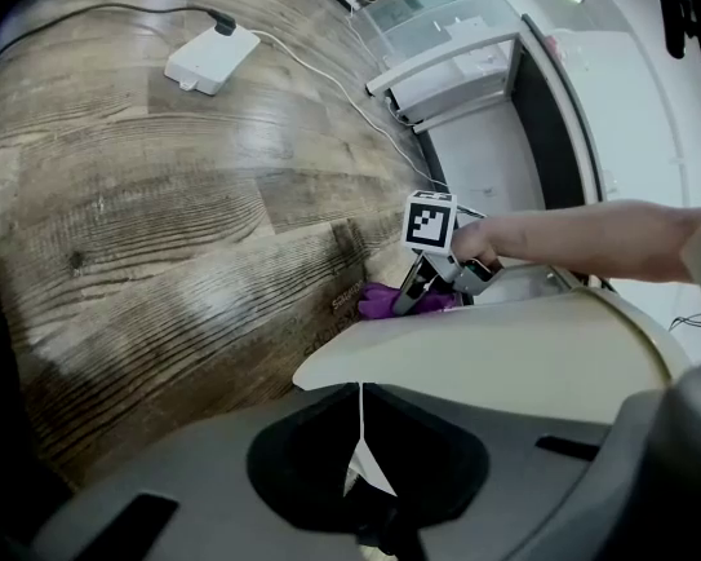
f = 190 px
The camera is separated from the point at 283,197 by 28 cm.
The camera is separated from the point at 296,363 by 25 cm.
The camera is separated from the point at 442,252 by 23 cm.
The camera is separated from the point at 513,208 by 106 cm.
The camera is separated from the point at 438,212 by 22 cm.
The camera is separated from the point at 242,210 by 22 cm.
